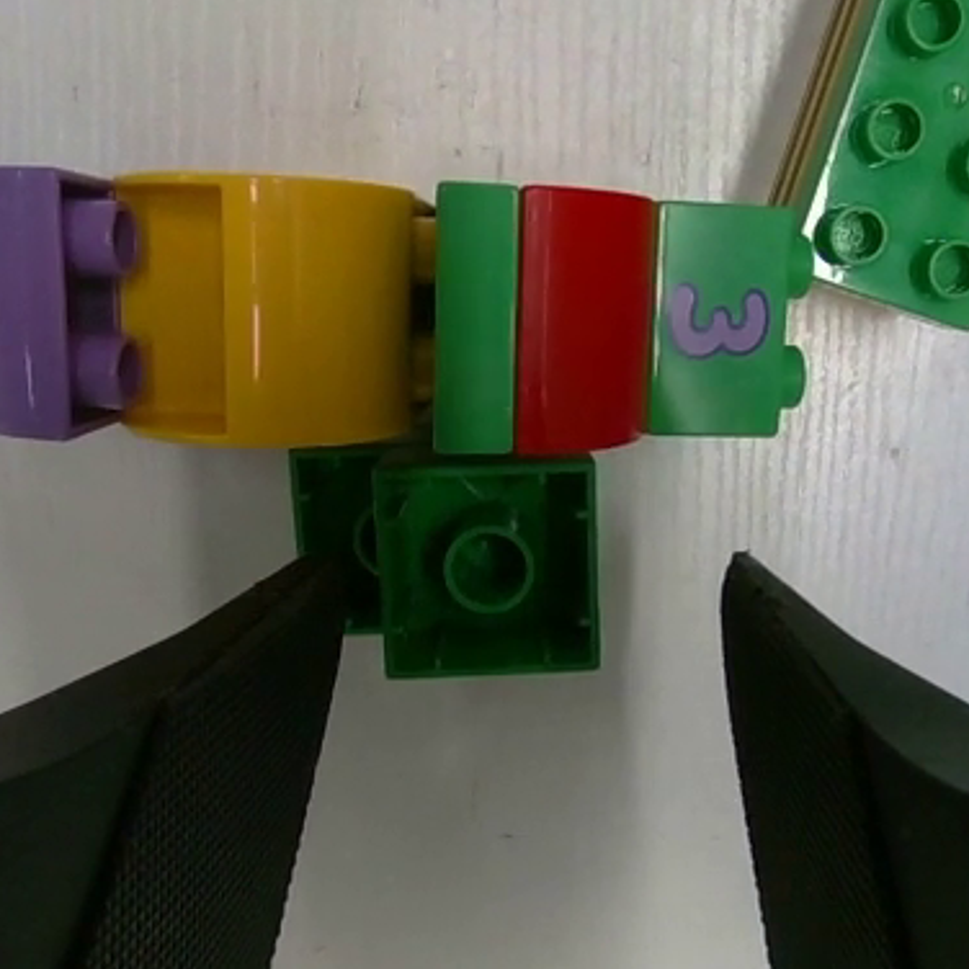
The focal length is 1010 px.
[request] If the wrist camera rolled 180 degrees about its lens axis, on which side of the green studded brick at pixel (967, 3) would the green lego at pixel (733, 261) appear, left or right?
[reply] right
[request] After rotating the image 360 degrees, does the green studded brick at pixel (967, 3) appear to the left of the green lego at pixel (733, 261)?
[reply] no
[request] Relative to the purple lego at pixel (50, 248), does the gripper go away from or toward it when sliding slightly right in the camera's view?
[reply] away from
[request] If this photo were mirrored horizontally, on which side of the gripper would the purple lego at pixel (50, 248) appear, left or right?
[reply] right
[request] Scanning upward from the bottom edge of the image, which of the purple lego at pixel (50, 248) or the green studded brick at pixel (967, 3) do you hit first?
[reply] the purple lego
